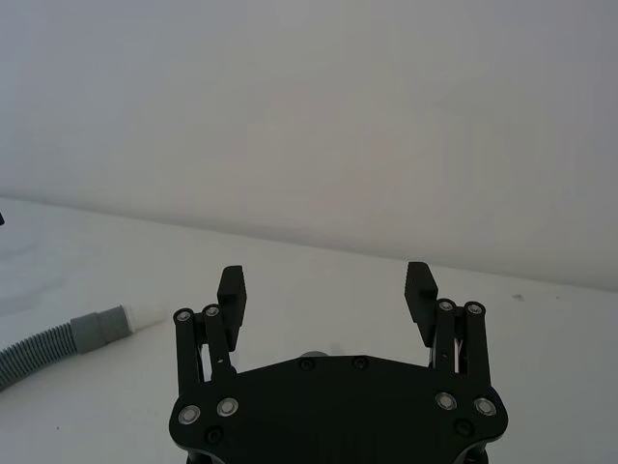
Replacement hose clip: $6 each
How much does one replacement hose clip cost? $6
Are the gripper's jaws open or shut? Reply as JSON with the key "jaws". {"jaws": "open"}
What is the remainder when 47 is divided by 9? The remainder is 2.
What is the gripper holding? Nothing
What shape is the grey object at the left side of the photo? A long, ridged tube
Distance of the point at x=154, y=97 from the lens? Roughly is fine. Approximately 44 cm.
